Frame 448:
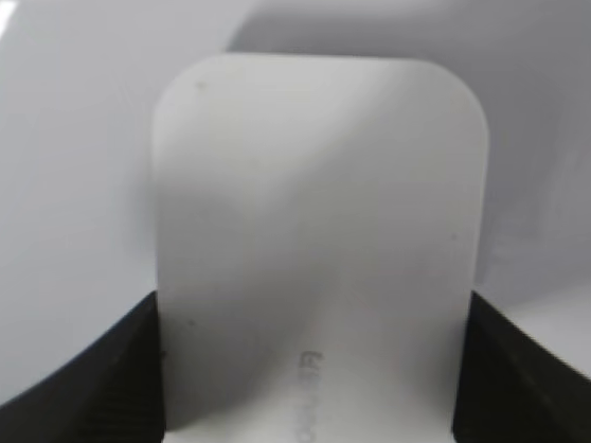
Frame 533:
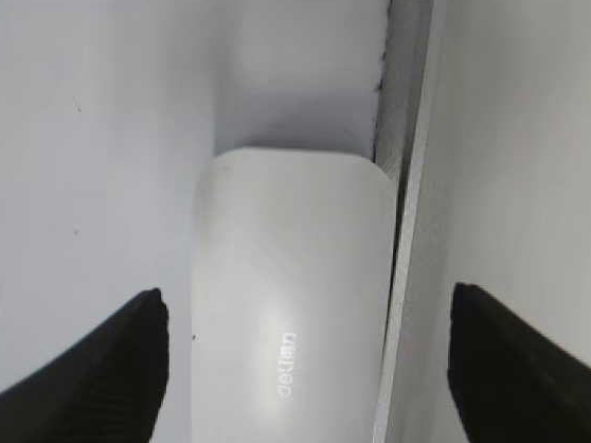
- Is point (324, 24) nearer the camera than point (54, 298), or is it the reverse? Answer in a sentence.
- The nearer one is point (324, 24).
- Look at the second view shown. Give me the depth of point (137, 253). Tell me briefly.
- Close to 20 centimetres.
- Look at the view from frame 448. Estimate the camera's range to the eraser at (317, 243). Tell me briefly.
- Roughly 10 centimetres from the viewpoint.
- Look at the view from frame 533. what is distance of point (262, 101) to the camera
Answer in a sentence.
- The depth is 18 centimetres.
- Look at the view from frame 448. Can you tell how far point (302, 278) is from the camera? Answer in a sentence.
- Point (302, 278) sits about 10 centimetres away.
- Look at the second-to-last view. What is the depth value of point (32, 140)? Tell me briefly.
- Depth: 15 centimetres.
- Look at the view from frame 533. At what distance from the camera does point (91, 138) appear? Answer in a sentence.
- I'd estimate 19 centimetres.
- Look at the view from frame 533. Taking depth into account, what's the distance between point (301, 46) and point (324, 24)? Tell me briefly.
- Around 1 centimetre.
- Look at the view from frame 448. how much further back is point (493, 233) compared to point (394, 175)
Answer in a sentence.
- Point (493, 233) is 5 centimetres farther back.
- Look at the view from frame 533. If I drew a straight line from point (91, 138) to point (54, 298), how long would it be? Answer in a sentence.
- I get 7 centimetres.
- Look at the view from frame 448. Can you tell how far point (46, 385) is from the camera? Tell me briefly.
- About 8 centimetres from the camera.
